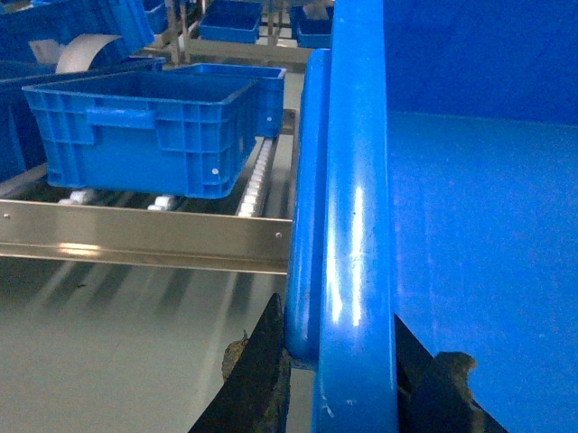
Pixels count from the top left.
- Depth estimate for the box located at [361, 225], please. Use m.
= 0.083
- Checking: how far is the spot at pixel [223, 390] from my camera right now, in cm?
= 6.6
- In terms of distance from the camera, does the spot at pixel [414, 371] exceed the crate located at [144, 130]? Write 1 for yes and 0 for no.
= 0
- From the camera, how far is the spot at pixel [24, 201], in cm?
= 56.2
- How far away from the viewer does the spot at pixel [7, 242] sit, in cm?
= 59.5
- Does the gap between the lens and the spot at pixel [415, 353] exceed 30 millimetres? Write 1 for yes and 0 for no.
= 1
